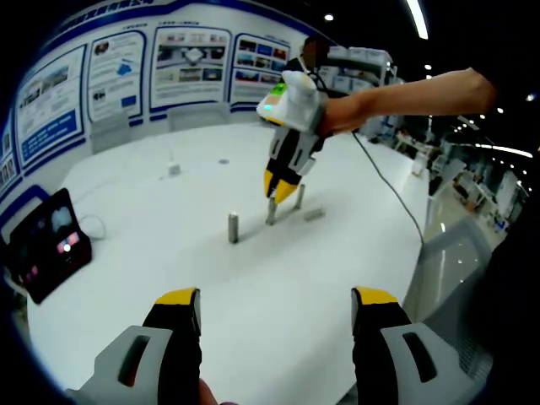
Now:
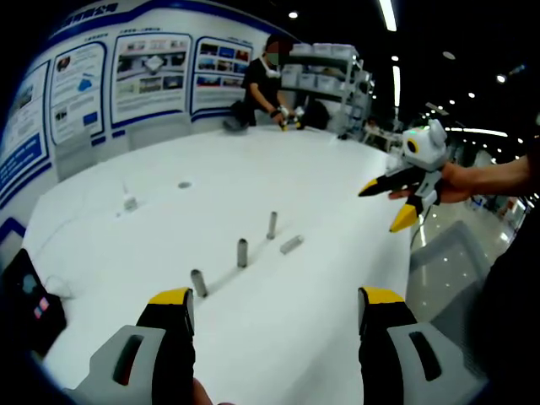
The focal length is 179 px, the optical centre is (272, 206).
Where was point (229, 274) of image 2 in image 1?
[258, 228]
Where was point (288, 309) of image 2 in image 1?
[305, 262]
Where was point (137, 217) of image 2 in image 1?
[178, 181]
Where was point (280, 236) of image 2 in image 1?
[306, 207]
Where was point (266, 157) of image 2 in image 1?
hidden
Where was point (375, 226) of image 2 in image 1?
[391, 215]
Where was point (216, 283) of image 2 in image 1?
[246, 234]
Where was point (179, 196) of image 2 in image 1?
[218, 169]
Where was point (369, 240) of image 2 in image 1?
[384, 225]
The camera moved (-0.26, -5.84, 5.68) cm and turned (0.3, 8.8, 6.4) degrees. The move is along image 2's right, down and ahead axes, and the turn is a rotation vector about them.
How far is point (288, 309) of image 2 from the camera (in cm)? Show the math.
In image 1: (305, 262)
Lens distortion: too large to triangulate
Estimated depth: about 22.5 cm
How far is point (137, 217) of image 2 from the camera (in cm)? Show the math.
In image 1: (178, 181)
Lens distortion: too large to triangulate
Estimated depth: about 32.8 cm
